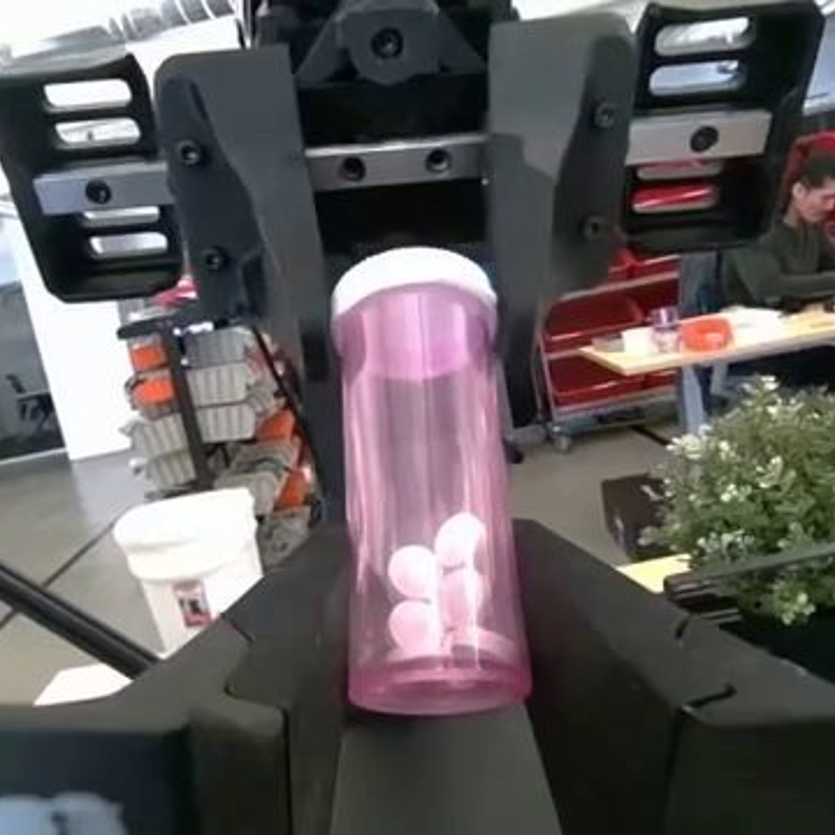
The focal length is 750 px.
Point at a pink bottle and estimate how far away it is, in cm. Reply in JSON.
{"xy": [437, 657], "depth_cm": 9.2}
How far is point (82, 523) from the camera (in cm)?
419.6
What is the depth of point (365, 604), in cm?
9.9
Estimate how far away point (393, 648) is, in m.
0.094
